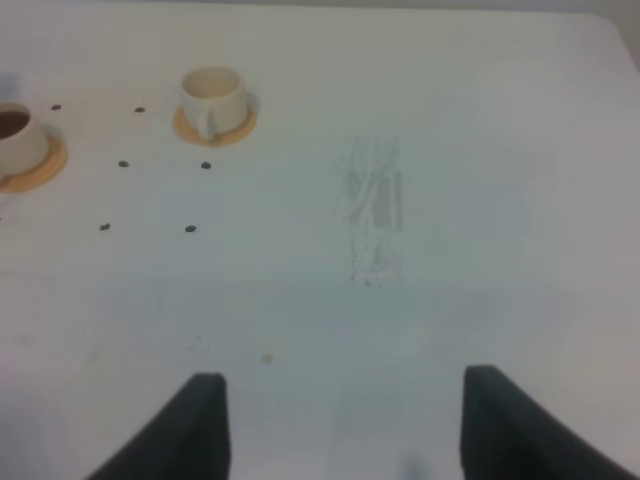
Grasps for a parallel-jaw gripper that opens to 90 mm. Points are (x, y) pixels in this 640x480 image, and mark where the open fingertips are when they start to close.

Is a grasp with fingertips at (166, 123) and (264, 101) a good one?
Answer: Yes

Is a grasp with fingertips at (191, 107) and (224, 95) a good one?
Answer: No

